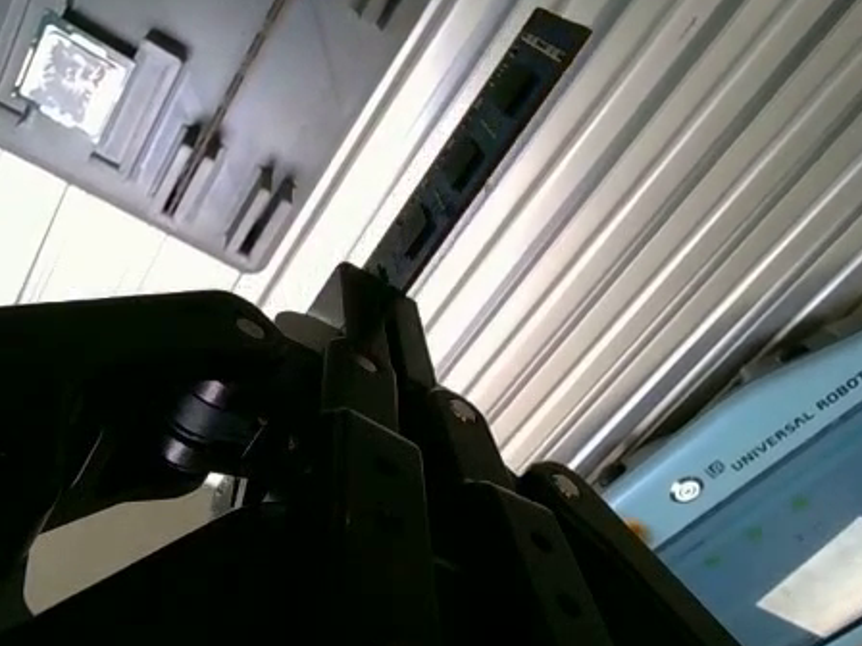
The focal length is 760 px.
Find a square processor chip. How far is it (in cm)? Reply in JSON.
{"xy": [76, 74], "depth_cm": 29.7}
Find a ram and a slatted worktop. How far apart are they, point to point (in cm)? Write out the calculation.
Ram: pixel (485, 118), depth: about 14.3 cm
Slatted worktop: pixel (678, 139), depth: about 33.4 cm
Gap in the image plane: about 13.4 cm
Depth gap = 33.4 - 14.3 = 19.1 cm
Straight-line distance = sqrt(gap in the image plane^2 + depth gap^2) = sqrt(13.4^2 + 19.1^2) = 23.3 cm
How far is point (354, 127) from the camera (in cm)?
32.6
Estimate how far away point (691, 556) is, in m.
0.417
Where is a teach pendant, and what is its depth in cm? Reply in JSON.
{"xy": [812, 502], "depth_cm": 40.1}
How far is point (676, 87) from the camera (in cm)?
32.3
